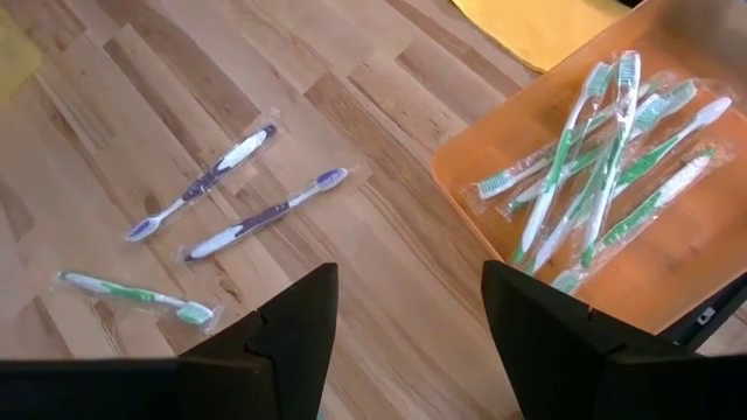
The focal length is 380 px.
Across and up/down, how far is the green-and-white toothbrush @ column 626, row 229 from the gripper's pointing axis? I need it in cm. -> 19.1 cm to the right, 6.7 cm down.
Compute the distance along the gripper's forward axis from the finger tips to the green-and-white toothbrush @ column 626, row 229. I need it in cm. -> 18.7 cm.
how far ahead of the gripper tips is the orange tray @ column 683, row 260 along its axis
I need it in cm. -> 17.1 cm.
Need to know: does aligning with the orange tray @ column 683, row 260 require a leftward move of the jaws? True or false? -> False.
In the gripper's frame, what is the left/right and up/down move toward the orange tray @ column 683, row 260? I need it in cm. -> 23.1 cm to the right, 8.8 cm down.
